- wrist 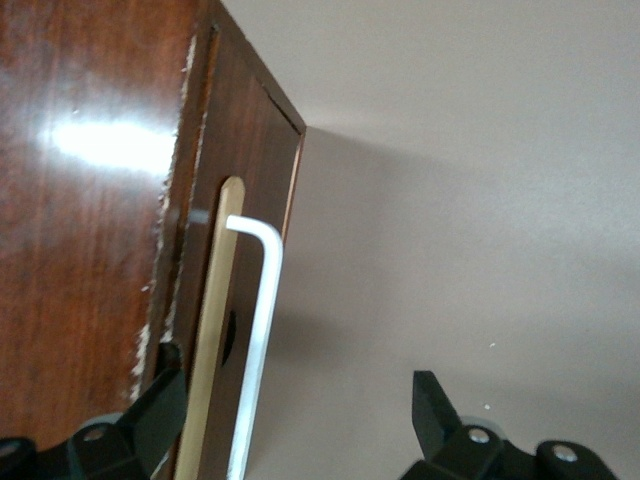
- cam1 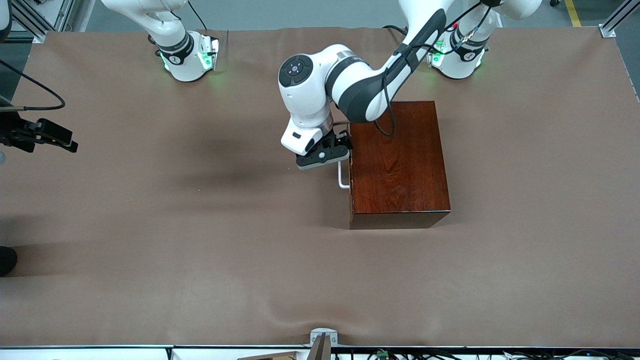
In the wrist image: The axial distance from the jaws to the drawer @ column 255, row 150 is 8.7 centimeters.
